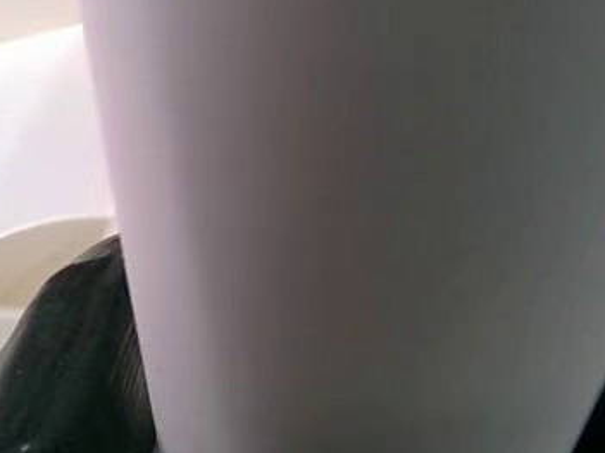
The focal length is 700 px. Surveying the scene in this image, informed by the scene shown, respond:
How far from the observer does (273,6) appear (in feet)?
0.130

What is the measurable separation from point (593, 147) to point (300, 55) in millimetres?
21

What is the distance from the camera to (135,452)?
2.46 inches

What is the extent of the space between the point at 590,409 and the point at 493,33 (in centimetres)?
3.5

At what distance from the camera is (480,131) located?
0.146 feet

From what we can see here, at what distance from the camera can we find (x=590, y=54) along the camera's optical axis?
0.141ft

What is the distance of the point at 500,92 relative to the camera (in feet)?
0.142

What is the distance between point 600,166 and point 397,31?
19 millimetres

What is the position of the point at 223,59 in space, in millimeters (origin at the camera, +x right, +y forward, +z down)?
(-5, 42, -10)

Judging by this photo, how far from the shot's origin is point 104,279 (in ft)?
0.222

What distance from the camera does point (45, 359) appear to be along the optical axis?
6.0cm

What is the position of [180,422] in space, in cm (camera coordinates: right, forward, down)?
(-1.0, 5.7, 1.6)

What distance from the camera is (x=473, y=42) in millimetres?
41

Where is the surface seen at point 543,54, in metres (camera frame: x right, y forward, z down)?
(0.014, 0.042, -0.010)

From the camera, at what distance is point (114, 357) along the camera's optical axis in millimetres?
61
